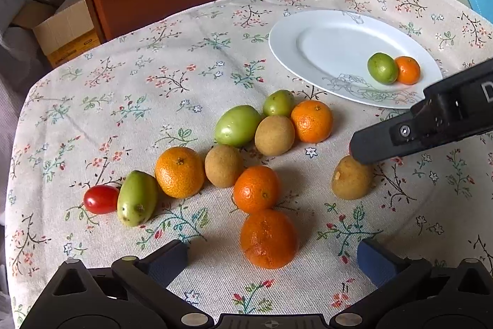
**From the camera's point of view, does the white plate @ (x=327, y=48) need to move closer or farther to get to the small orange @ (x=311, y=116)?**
Closer.

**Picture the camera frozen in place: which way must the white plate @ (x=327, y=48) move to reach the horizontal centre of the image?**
Left.

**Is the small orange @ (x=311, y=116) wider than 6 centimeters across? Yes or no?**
No.

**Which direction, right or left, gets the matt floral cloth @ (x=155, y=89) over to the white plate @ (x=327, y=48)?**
Right.

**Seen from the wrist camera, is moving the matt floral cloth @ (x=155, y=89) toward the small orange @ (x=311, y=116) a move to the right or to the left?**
Right.

